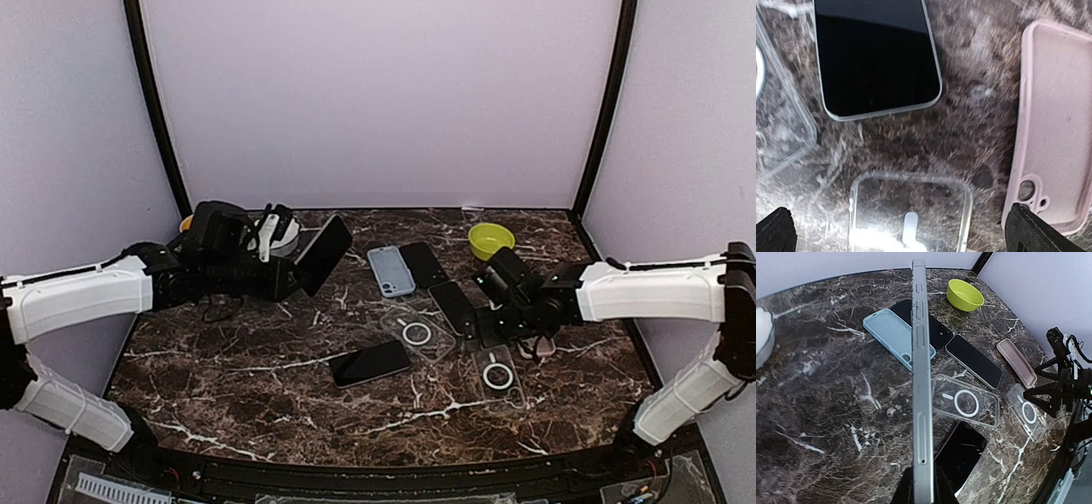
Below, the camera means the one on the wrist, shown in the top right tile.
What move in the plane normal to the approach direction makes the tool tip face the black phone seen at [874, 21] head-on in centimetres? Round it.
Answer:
2 centimetres left, 6 centimetres up
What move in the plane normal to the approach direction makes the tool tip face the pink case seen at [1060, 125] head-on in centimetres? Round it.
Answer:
11 centimetres right, 0 centimetres up
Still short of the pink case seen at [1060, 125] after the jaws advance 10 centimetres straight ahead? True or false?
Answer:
False
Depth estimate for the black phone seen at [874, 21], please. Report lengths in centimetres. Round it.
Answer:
15 centimetres
